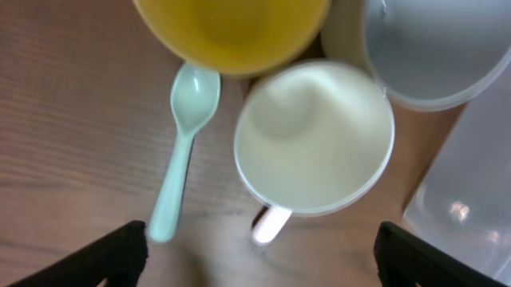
### Relative to the TCP, is the separate yellow bowl seen at 236,37 off to the right? Return a boolean.
False

### I need to center on the spoon seen at 196,88. Shift left or right? Answer in a sentence.
In the photo, the spoon seen at 196,88 is found to the left of the gripper.

### Vertically, in the tool's frame, how far is it from the tool tip's line to the spoon seen at 196,88? Answer in a sentence.
Looking through the wrist camera, the vertical separation between the gripper's forward line and the spoon seen at 196,88 is 1.1 in up.

### Estimate the vertical offset, in the gripper's frame, from the end-effector axis to the separate yellow bowl seen at 236,37. Answer in a sentence.
The gripper's vertical error to the separate yellow bowl seen at 236,37, expressed in its own frame, is 2.4 in up.

